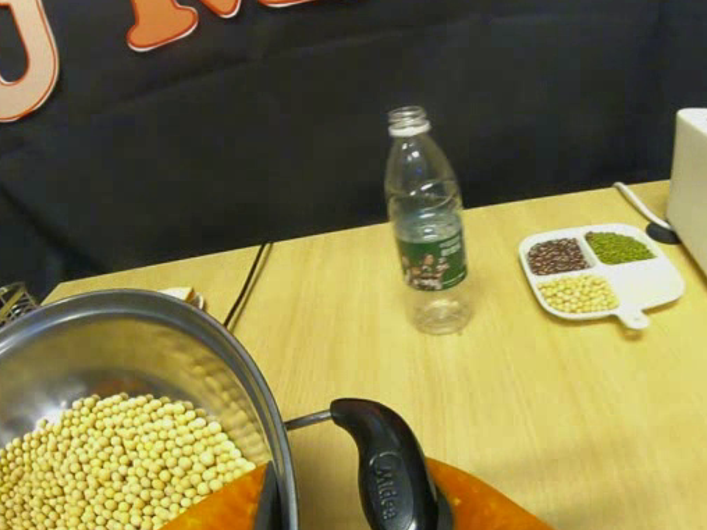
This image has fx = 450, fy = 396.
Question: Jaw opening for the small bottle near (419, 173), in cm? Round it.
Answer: 6 cm

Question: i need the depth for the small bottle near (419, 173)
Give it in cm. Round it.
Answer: 34 cm

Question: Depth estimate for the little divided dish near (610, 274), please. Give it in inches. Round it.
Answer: 15 in

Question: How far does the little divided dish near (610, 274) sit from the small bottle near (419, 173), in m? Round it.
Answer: 0.24 m

